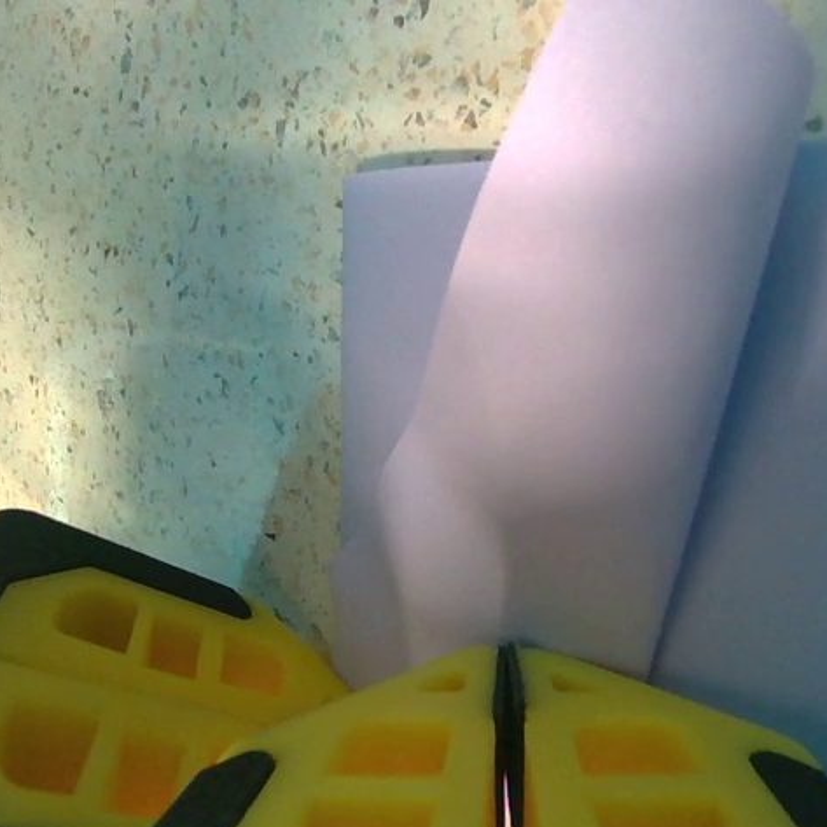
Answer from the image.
[request] How far is the paper sheet at (544, 467) from the end of the gripper fingers?
[reply] 3 centimeters
